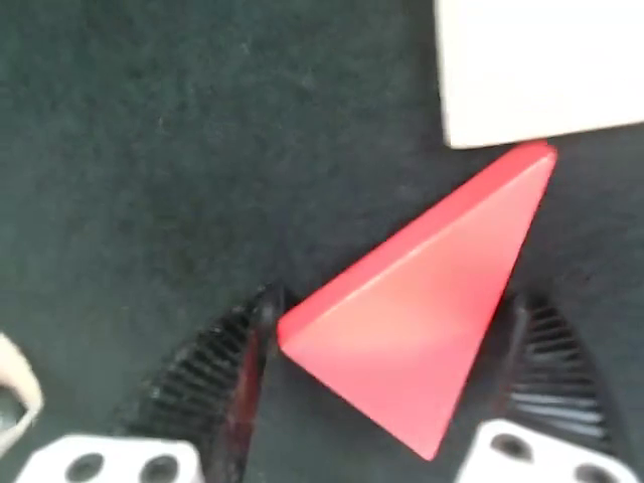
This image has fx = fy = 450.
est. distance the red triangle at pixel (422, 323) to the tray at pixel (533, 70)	5.8cm
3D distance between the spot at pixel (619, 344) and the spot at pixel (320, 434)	8.7cm
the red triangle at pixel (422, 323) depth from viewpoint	10.7cm
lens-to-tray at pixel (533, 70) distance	8.5cm
